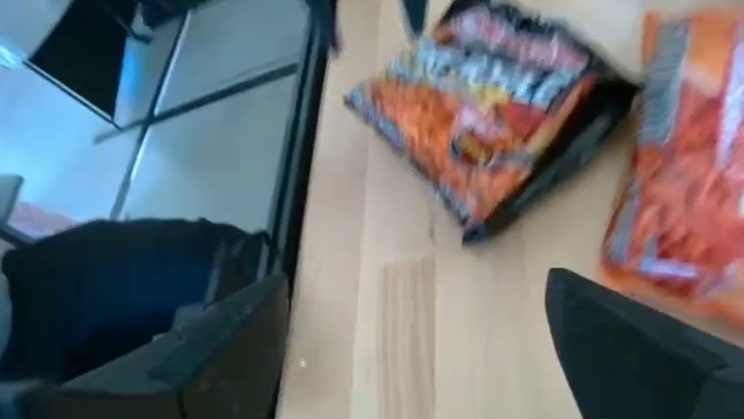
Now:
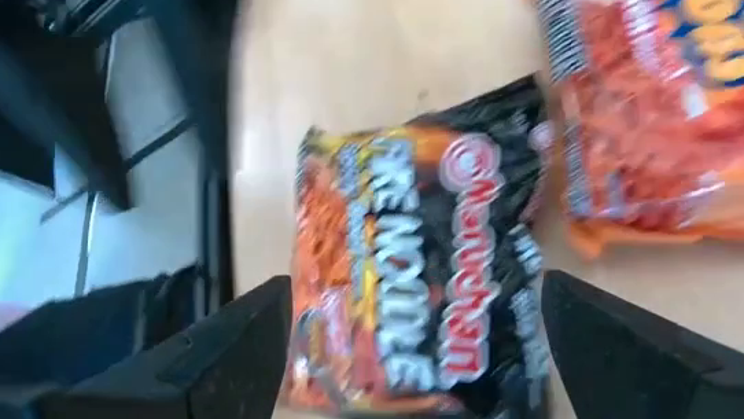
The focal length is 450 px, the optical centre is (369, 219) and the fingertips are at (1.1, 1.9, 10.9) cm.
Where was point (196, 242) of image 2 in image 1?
[270, 210]
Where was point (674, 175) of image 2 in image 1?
[706, 256]
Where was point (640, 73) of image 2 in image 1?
[711, 163]
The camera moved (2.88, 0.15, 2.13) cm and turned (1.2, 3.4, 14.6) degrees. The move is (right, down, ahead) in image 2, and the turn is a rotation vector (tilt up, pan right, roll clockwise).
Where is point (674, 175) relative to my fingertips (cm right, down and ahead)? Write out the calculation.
In image 1: (706, 256)
Lens distortion: small
With the camera's turn undone = (706, 256) rotated by (-1.2, -3.4, -14.6) degrees = (666, 184)
Shift in y = 184 − 175 = 9 px, too small to triangulate
Depth ≈ 13.4 cm
Right of the camera = (x − centre x) × depth / focal length = (674 − 369) × 13.4 / 450 = 9.1 cm
Down from the camera = (y − centre y) × depth / focal length = (175 − 219) × 13.4 / 450 = -1.3 cm
Offset = (right, down, depth) − fingertips = (9.1, -1.3, 13.4) − (1.1, 1.9, 10.9) = (8.0, -3.2, 2.5) cm
Between the fingers? no
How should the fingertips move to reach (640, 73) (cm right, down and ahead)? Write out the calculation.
In image 1: (711, 163)
Lens distortion: too large to triangulate
Depth ≈ 14.3 cm
Right of the camera = (x − centre x) × depth / focal length = (640 − 369) × 14.3 / 450 = 8.6 cm
Down from the camera = (y − centre y) × depth / focal length = (73 − 219) × 14.3 / 450 = -4.6 cm
Offset = (right, down, depth) − fingertips = (8.6, -4.6, 14.3) − (1.1, 1.9, 10.9) = (7.5, -6.5, 3.4) cm
Between the fingers? no
